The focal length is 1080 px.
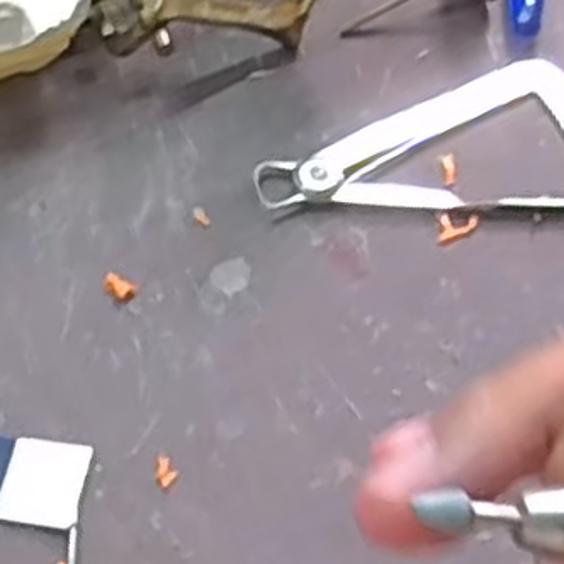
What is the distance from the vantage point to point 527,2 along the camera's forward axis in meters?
0.33

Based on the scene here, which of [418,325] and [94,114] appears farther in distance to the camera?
[94,114]

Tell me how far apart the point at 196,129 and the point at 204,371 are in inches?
3.10

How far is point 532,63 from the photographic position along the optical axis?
0.33m

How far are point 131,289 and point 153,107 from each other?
0.210 feet

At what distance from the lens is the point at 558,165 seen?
0.31 metres

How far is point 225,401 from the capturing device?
0.27m

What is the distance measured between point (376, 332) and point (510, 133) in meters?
0.08

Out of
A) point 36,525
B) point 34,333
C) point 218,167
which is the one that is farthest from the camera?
point 218,167

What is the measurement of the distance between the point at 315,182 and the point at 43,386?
0.300ft

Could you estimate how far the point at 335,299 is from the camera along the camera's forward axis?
28.3 cm

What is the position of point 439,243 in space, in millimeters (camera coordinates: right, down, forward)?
(42, -10, 293)

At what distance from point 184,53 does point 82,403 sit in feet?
0.39

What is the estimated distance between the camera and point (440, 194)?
0.30 m

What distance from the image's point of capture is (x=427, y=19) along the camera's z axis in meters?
0.34

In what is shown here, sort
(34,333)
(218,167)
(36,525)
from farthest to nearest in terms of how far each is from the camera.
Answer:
1. (218,167)
2. (34,333)
3. (36,525)

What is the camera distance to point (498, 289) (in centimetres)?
28.6

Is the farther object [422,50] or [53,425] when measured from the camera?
[422,50]

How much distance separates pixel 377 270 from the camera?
0.944 feet

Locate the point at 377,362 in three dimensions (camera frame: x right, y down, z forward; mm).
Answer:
(24, 20, 272)

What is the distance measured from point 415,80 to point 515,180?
4.5 cm

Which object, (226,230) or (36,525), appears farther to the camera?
(226,230)

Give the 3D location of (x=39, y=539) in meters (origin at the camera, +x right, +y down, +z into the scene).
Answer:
(-0.056, 0.059, 0.243)
